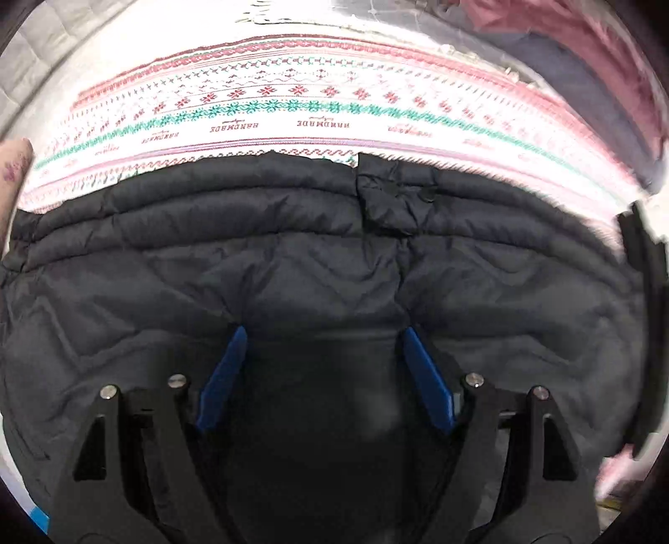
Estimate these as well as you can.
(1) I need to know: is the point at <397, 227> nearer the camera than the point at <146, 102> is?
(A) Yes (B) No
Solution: (A)
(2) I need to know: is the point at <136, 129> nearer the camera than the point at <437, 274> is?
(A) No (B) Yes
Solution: (A)
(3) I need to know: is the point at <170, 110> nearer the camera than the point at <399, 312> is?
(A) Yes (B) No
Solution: (B)
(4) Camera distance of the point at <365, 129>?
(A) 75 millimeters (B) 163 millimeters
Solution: (B)
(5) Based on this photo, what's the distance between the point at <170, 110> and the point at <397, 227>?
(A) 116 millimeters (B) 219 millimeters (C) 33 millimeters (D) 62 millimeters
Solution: (B)
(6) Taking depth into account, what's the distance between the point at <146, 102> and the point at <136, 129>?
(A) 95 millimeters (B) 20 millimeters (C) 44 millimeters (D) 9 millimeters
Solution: (C)
